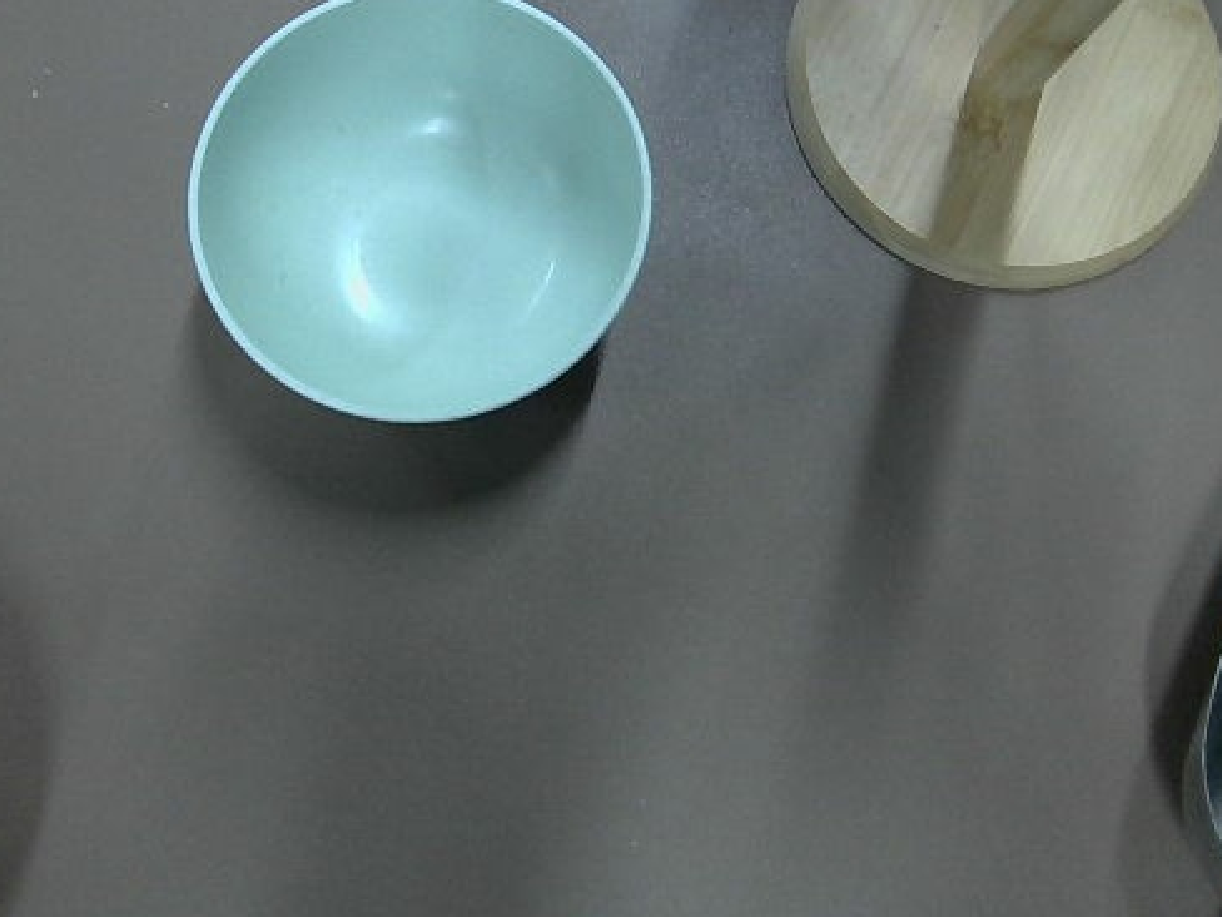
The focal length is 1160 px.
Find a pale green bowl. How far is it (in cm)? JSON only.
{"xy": [421, 174], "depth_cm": 38.6}
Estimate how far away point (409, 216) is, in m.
0.384
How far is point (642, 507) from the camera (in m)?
0.371
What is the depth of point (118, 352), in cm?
38.1
